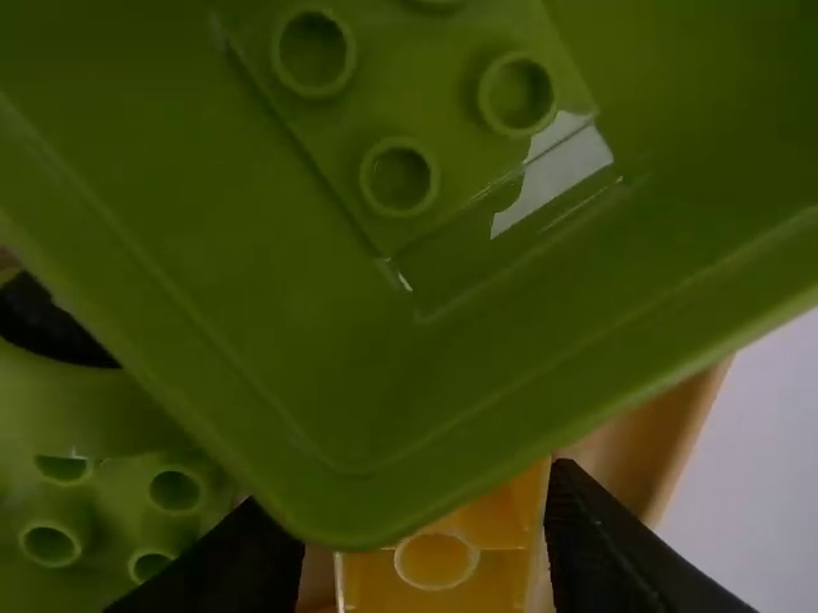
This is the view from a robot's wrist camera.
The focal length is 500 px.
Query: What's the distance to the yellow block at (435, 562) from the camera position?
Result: roughly 3 inches
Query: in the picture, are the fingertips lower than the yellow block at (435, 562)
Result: no
